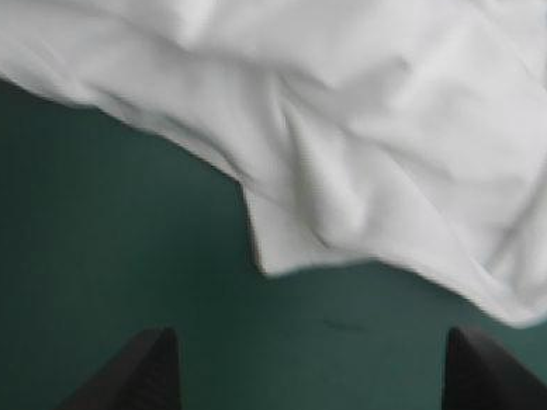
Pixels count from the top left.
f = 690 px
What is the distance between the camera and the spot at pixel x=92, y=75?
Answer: Around 29.4 centimetres.
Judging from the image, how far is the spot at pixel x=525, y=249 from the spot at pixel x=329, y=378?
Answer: I get 10.6 centimetres.
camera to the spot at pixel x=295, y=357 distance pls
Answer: About 30.6 centimetres from the camera.
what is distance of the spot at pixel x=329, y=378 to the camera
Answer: I'd say 30.8 centimetres.
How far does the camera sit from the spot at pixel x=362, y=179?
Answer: Estimated at 30.8 centimetres.
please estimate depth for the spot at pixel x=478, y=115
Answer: I'd say 31.2 centimetres.
